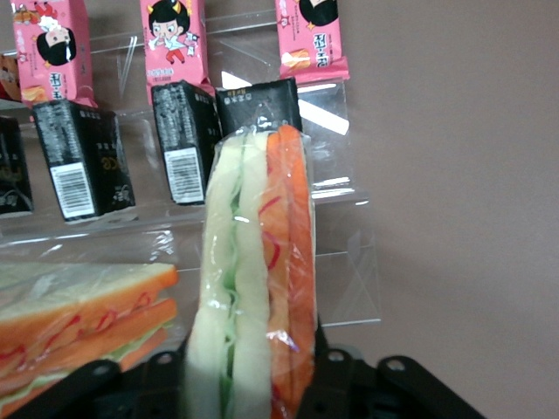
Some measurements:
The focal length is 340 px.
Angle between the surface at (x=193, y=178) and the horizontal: 2°
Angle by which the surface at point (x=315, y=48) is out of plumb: 86°
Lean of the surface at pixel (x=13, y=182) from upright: 4°
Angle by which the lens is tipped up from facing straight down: 7°
